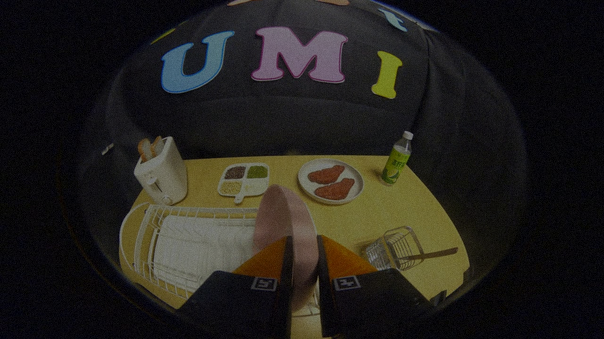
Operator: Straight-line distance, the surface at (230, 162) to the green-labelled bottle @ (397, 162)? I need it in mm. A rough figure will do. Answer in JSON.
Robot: {"result_mm": 554}
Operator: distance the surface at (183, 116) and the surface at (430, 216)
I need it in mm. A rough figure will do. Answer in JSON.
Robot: {"result_mm": 947}
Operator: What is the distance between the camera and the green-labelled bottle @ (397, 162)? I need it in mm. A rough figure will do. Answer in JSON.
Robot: {"result_mm": 404}
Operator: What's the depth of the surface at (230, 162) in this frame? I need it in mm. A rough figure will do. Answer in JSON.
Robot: {"result_mm": 507}
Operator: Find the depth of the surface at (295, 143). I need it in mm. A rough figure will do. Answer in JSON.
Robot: {"result_mm": 601}
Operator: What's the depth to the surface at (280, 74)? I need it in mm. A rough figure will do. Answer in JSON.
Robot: {"result_mm": 395}
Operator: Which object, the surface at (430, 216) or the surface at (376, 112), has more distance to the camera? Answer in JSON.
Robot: {"result": "surface at (376, 112)"}
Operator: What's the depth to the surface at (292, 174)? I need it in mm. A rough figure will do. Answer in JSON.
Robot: {"result_mm": 482}
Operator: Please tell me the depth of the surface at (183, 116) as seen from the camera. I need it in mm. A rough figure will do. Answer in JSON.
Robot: {"result_mm": 394}
